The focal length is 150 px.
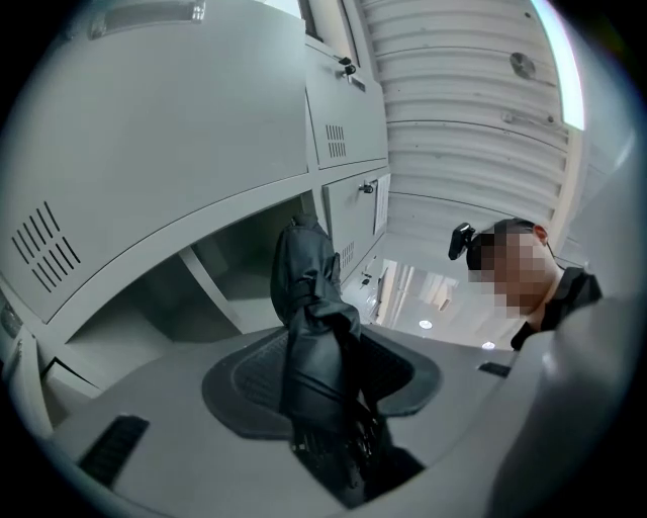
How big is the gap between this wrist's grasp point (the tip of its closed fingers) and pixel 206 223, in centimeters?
16.9

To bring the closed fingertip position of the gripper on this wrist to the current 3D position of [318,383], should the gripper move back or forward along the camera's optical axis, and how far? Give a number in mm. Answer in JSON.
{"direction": "back", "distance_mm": 33}

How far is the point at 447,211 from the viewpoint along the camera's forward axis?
1.31m

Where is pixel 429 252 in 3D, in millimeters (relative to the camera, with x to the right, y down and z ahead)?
(1201, -56, 1501)

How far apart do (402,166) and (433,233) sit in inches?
32.57

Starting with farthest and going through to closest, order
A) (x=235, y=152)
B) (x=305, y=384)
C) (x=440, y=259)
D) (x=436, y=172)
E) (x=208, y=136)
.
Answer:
1. (x=440, y=259)
2. (x=436, y=172)
3. (x=235, y=152)
4. (x=208, y=136)
5. (x=305, y=384)

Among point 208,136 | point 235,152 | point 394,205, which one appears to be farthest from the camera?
point 394,205

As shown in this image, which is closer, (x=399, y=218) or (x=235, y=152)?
(x=235, y=152)

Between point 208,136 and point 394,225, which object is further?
point 394,225

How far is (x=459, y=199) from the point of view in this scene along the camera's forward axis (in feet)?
3.80

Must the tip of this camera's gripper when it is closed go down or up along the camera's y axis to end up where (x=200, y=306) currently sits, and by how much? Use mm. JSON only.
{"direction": "down", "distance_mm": 103}

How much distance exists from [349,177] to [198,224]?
0.33m

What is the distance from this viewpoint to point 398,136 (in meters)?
1.21

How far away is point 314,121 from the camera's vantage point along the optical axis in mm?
223

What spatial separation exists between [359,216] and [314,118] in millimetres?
280

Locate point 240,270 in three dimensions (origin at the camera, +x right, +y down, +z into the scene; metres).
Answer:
(-0.303, 0.049, 0.528)

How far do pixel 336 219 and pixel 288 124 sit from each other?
0.690ft

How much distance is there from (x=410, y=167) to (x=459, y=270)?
119.6cm

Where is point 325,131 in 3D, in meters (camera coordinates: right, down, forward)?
(0.007, -0.247, 0.248)

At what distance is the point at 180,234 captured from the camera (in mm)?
126

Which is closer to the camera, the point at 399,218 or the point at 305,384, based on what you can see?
the point at 305,384

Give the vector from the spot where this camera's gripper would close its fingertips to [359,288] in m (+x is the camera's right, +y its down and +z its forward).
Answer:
(0.143, 0.072, 0.481)

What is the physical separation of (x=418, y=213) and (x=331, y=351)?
1908mm

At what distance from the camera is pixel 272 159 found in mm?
184

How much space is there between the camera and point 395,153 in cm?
134.0

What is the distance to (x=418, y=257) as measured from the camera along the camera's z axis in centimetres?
157.2

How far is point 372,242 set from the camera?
60.7 cm
